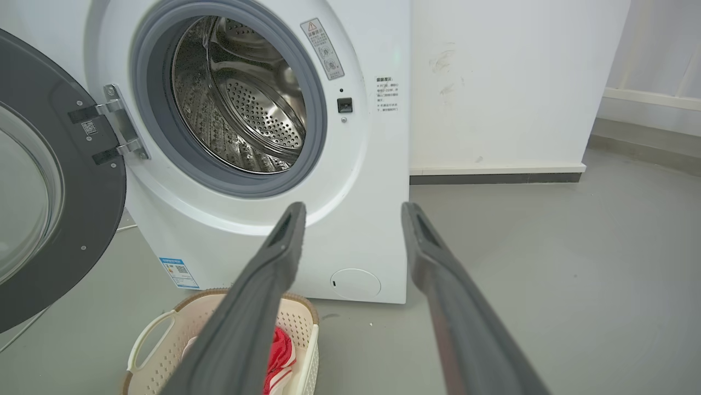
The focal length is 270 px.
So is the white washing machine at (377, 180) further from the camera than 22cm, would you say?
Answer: Yep
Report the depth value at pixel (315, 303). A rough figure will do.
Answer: 69cm
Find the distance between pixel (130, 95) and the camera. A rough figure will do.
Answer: 46cm
